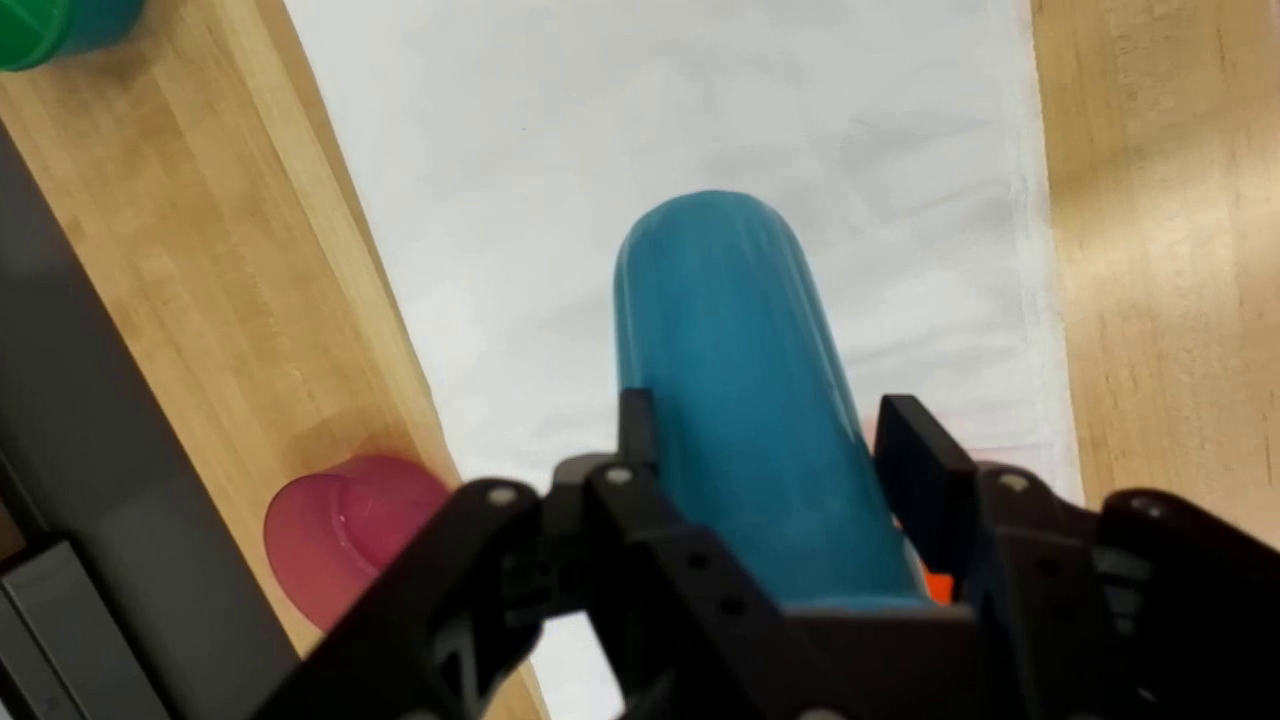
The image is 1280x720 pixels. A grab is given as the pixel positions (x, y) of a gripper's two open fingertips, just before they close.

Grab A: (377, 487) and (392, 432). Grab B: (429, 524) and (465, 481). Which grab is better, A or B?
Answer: A

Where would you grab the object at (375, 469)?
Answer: [[388, 498], [403, 434]]

